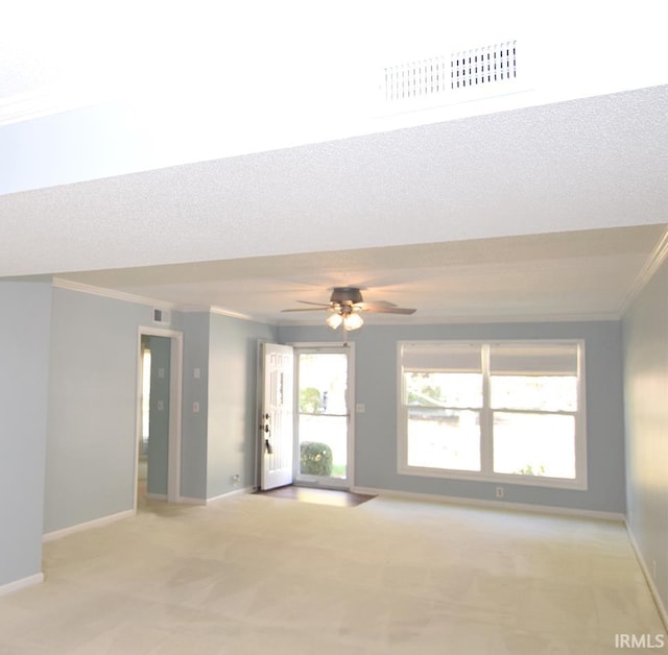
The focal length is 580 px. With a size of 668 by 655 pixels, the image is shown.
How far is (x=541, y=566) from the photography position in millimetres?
4781

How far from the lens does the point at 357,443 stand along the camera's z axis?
7910 mm

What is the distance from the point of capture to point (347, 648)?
10.8 feet

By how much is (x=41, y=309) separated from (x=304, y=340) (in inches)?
178

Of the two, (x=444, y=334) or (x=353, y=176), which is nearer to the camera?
(x=353, y=176)

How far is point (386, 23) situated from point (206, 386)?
5.99m

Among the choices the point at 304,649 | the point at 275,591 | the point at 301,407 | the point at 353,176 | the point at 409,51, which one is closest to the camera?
the point at 409,51

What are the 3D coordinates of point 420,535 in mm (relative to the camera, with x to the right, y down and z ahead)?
(836, 2021, 5672)

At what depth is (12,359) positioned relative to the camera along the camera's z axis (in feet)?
13.2

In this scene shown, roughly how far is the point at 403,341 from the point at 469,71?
21.5ft

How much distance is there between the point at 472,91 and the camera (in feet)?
4.17

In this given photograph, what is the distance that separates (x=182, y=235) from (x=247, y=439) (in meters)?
5.59

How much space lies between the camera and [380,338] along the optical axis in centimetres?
790

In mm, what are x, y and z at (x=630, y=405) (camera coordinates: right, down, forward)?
(2881, 754, 5668)

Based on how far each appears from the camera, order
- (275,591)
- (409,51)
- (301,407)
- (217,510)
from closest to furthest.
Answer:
(409,51) < (275,591) < (217,510) < (301,407)

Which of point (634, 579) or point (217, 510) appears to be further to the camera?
point (217, 510)

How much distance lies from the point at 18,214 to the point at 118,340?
4.02 metres

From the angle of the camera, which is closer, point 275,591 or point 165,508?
point 275,591

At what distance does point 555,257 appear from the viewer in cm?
379

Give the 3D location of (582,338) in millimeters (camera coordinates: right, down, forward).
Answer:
(2929, 129, 6875)

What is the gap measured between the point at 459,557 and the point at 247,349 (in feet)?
12.9

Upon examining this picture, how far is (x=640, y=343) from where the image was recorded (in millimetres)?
4781

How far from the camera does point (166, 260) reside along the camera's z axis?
3031 mm
